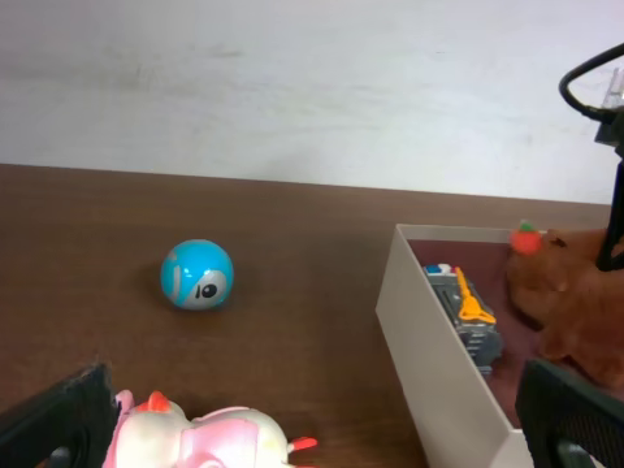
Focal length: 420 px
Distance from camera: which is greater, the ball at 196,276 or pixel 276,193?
Pixel 276,193

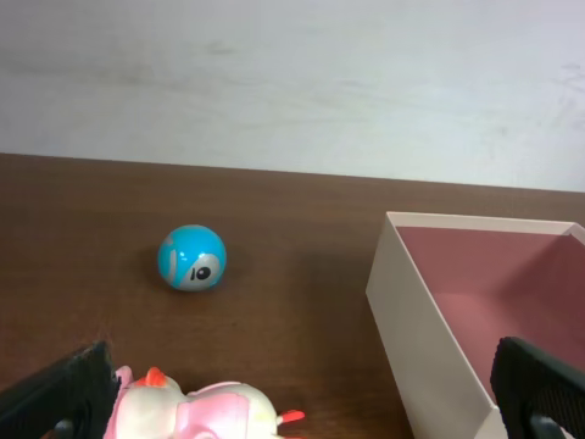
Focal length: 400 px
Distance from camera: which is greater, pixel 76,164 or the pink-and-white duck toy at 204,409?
Pixel 76,164

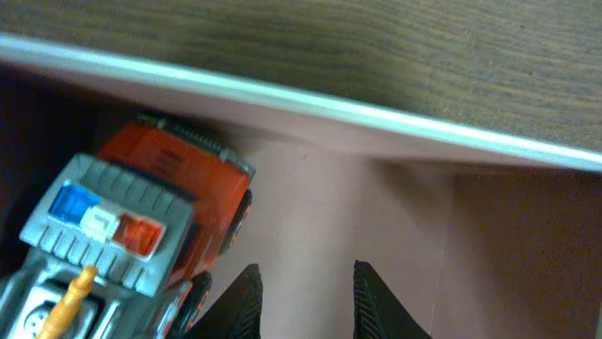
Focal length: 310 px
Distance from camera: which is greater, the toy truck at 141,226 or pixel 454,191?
Pixel 454,191

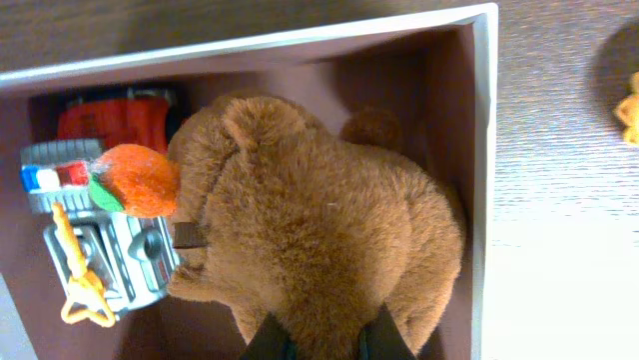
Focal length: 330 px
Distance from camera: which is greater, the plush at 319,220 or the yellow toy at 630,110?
The yellow toy

